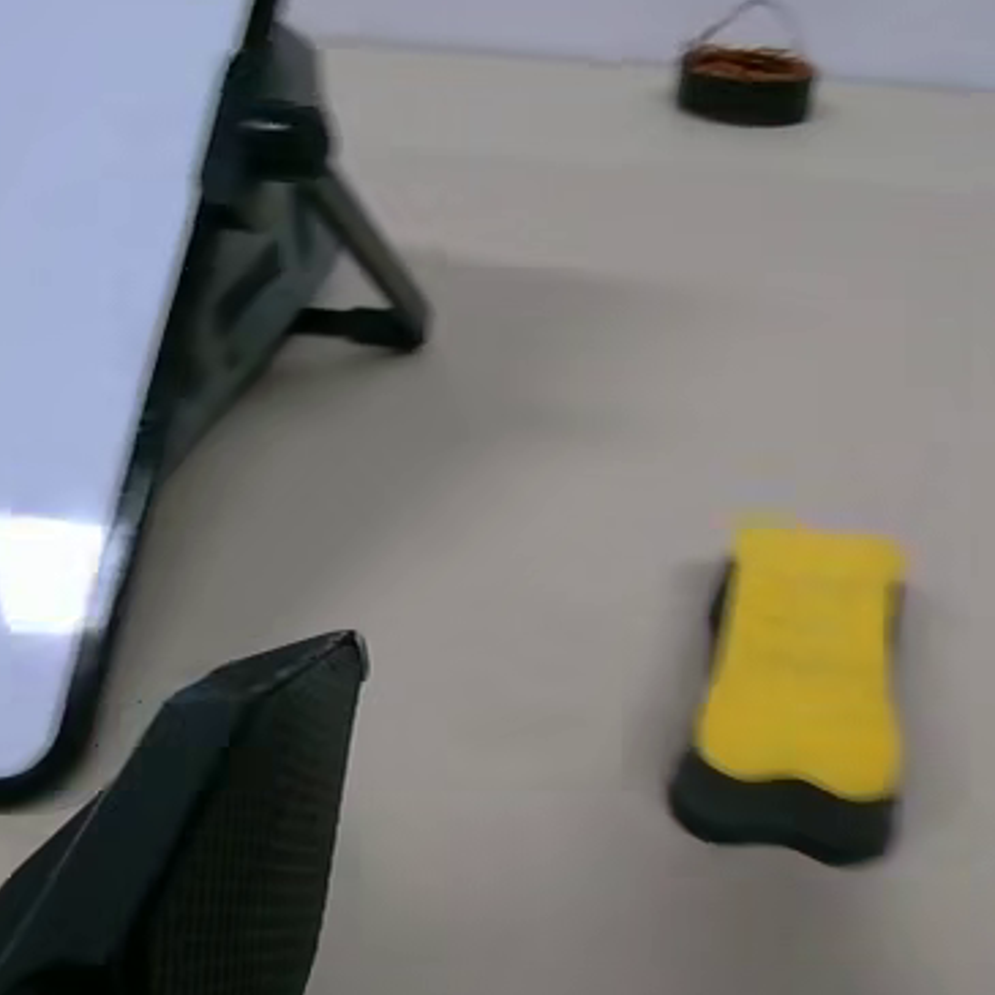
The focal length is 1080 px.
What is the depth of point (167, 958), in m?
0.062
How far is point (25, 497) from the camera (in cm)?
19.1
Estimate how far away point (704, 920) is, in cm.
16.7
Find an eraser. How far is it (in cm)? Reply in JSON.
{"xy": [802, 682], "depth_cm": 19.4}
